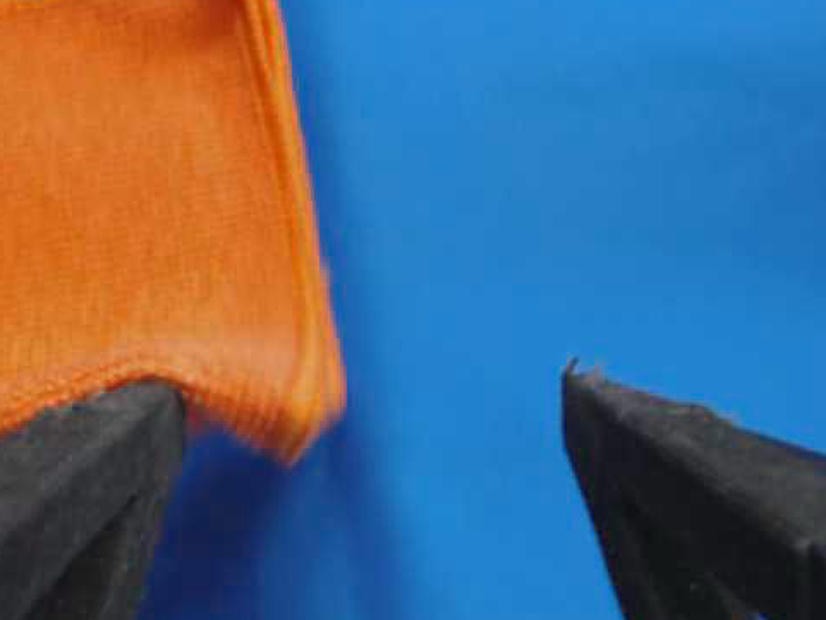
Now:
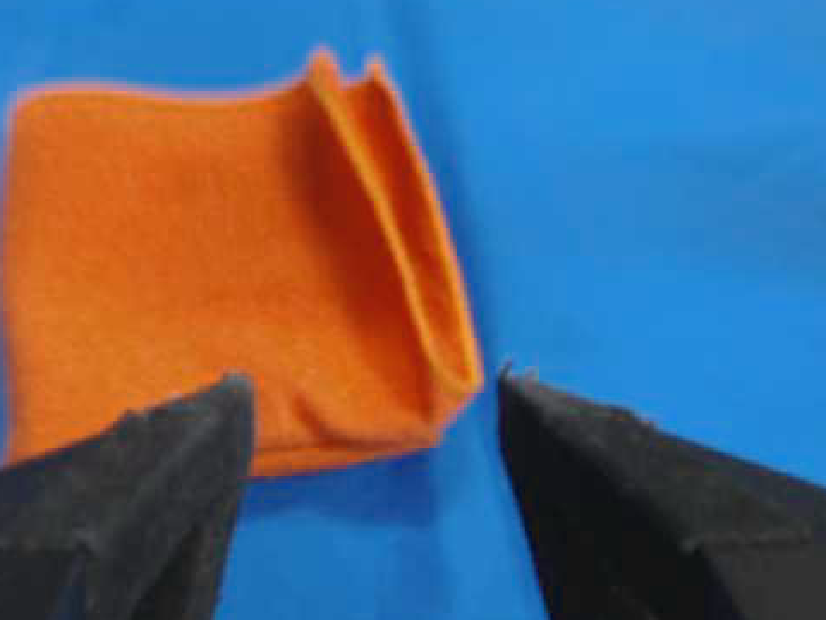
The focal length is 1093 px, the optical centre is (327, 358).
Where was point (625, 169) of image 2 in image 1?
[622, 132]
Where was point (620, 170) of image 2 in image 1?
[614, 136]
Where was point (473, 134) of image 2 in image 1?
[369, 77]
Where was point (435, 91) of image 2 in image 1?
out of view
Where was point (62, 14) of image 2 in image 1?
out of view
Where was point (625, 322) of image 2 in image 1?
hidden
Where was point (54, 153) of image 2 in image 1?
out of view
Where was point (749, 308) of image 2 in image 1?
[820, 388]
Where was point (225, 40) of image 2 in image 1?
out of view
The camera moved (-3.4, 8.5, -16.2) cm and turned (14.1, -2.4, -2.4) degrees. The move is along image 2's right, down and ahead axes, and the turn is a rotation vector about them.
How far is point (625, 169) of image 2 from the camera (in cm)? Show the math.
Same point in image 1: (622, 132)
Lens distortion: small
Without the rotation = (622, 132) rotated by (-14.1, 2.4, 2.4) degrees = (669, 416)
Disparity in y = 416 - 169 = 247 px
Pixels from centre = 416 - 358 = 58 px
Depth = (focal length * move down - pixels from centre * move ahead) / disparity = (1093 * 8.5 - 58 * (-16.2)) / 247 = (9290.5 - (-939.6)) / 247 = 10230.1 / 247 = 41.4 cm
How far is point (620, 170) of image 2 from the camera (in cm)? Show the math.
Same point in image 1: (614, 136)
Lens distortion: small
Without the rotation = (614, 136) rotated by (-14.1, 2.4, 2.4) degrees = (662, 420)
Disparity in y = 420 - 170 = 250 px
Pixels from centre = 420 - 358 = 62 px
Depth = (focal length * move down - pixels from centre * move ahead) / disparity = (1093 * 8.5 - 62 * (-16.2)) / 250 = (9290.5 - (-1004.4)) / 250 = 10294.9 / 250 = 41.2 cm
